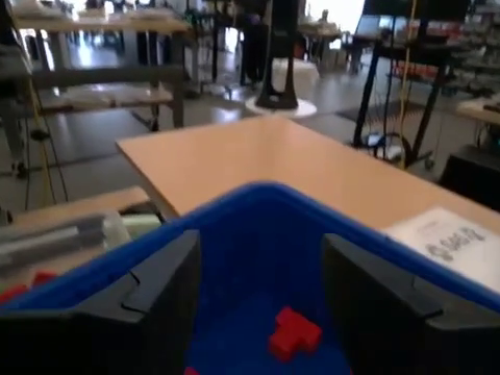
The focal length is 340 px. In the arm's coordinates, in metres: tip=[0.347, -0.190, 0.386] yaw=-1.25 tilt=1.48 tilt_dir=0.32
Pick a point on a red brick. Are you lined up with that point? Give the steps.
Red brick: pixel (293, 332)
Where the gripper would land, going straight down: below the image
Gap right in the image ~ 0.092 m
Gap up in the image ~ 0.238 m
Image right, in the arm's axes = (cos(yaw), sin(yaw)) = (cos(-1.25), sin(-1.25)) = (0.315, -0.949)
Image up, in the arm's axes = (-sin(yaw), cos(yaw)) = (0.949, 0.315)
Move = gap right * image right + gap up * image up = 0.092 * (0.315, -0.949) + 0.238 * (0.949, 0.315) = (0.255, -0.012) m
Target = tip + move = (0.347, -0.190) + (0.255, -0.012) = (0.602, -0.202) m
Distance to move = sqrt(0.255**2 + (-0.012)**2) = 0.255 m
Lined up (within 0.02 m)? 0.255 >= 0.02, so no
